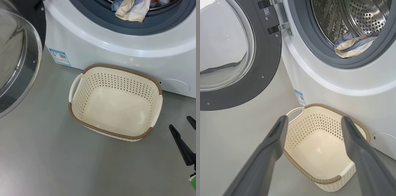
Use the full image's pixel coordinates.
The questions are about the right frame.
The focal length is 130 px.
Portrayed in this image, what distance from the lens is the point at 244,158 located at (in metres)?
0.58

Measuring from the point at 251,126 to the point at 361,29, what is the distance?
28.22 inches

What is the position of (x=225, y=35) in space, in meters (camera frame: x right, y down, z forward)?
(-0.210, -0.182, 0.397)

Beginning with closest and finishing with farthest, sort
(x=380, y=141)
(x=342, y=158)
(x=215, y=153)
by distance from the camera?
1. (x=380, y=141)
2. (x=342, y=158)
3. (x=215, y=153)

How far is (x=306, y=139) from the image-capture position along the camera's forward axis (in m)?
0.57

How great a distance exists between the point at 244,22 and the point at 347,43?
30.9cm

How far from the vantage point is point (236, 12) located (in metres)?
0.38

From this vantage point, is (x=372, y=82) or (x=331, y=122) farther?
(x=331, y=122)

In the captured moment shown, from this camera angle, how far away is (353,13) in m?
0.54

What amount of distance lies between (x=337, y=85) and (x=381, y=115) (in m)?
0.15

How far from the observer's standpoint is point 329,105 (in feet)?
1.63

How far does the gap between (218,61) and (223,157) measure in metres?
0.44

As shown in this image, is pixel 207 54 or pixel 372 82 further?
pixel 207 54

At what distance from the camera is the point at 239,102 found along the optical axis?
52.2 cm

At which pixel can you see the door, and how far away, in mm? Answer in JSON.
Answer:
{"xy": [217, 95], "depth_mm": 477}

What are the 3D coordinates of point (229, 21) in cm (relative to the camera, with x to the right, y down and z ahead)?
(-19.3, -21.5, 38.2)

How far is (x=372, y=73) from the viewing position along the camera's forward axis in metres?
0.30

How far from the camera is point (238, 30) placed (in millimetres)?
400
